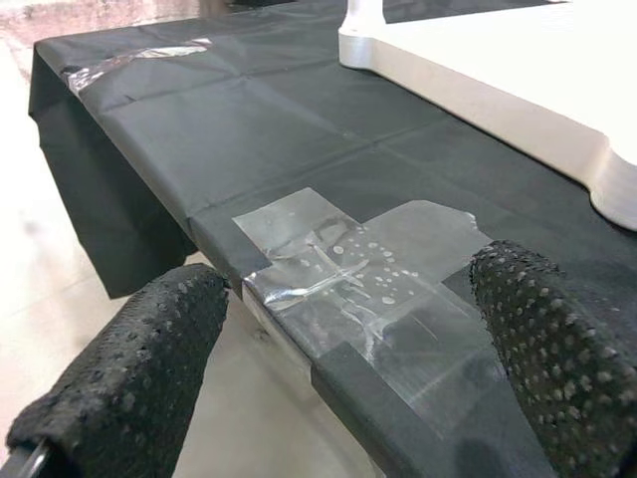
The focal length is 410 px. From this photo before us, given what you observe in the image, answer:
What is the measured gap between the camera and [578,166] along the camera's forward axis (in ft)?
0.759

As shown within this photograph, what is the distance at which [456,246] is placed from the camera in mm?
182

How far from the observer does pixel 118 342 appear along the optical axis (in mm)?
65

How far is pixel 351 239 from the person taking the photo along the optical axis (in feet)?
0.617

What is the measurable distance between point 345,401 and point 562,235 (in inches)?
5.14

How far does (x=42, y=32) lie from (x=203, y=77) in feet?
2.566

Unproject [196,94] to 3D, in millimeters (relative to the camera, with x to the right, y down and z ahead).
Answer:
(-106, -121, 341)

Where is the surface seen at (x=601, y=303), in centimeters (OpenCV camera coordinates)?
(4.7, 1.1, 6.8)

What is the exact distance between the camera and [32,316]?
101.3 cm

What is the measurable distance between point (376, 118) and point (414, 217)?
12.4cm

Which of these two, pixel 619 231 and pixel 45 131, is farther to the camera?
pixel 45 131

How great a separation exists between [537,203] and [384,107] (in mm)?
150

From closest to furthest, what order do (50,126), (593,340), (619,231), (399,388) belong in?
1. (593,340)
2. (399,388)
3. (619,231)
4. (50,126)

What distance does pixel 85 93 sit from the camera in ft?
1.191

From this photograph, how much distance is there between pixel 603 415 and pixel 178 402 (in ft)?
0.223

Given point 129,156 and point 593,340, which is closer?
point 593,340

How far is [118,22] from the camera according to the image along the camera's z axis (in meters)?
0.986

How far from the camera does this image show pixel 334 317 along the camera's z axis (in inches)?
6.04

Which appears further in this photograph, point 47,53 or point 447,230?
point 47,53

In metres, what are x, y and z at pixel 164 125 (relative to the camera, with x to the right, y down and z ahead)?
(-0.113, -0.081, 0.292)

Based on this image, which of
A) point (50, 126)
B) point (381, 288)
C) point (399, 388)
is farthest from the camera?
point (50, 126)

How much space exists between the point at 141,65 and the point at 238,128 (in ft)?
0.672

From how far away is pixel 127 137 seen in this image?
11.14 inches
